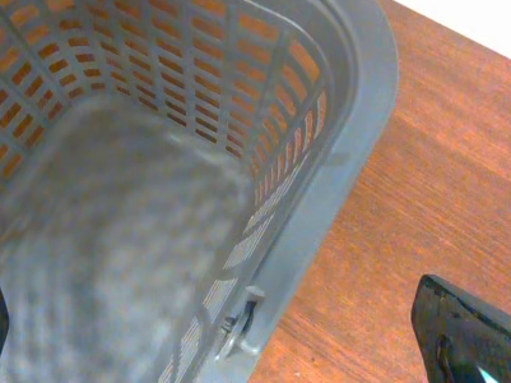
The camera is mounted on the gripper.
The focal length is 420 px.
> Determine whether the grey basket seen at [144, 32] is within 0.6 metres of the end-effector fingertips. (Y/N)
Y
